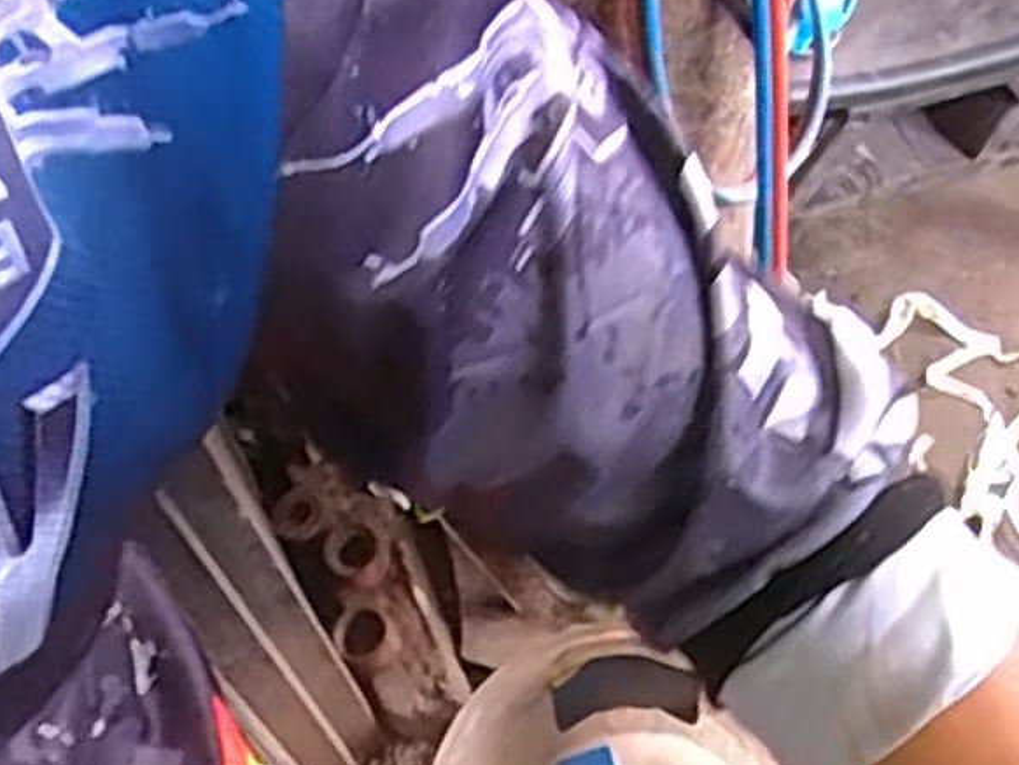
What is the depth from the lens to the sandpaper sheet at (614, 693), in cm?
119.1
